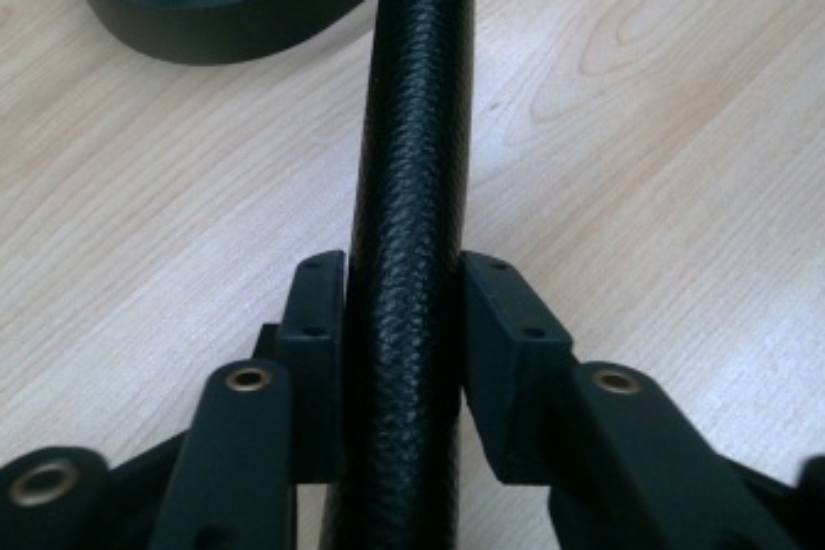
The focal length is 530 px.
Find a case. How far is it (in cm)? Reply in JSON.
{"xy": [411, 214], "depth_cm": 10.0}
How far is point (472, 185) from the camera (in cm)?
19.4
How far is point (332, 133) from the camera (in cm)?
20.9
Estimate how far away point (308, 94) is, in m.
0.218
